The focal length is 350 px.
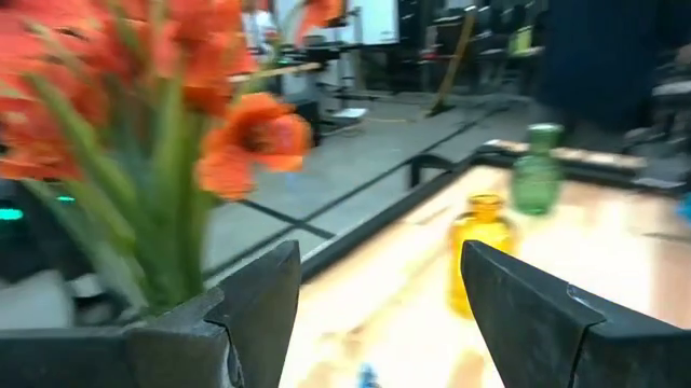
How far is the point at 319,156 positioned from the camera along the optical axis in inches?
145.09

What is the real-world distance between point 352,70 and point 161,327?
18.460 ft

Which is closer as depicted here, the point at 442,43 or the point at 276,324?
the point at 276,324

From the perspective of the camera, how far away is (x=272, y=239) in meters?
2.22

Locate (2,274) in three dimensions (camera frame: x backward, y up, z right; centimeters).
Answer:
(-187.7, -41.8, -187.5)

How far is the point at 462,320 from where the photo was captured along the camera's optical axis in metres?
0.36

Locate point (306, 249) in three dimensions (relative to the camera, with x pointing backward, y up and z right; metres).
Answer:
(-2.068, -0.309, -0.253)

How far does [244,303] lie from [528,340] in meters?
0.06

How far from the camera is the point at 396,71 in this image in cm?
541.3

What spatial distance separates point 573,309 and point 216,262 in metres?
2.15

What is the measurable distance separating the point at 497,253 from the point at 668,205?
64.8 cm

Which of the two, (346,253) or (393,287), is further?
(346,253)

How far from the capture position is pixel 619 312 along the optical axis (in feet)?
0.20

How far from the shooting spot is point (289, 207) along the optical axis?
2.62 m

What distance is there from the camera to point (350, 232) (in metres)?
0.51

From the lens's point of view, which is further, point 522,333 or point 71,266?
point 71,266

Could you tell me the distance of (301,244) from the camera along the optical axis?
212.5cm

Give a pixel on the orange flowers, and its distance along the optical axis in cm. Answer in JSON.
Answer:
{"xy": [162, 128], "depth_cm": 14.5}
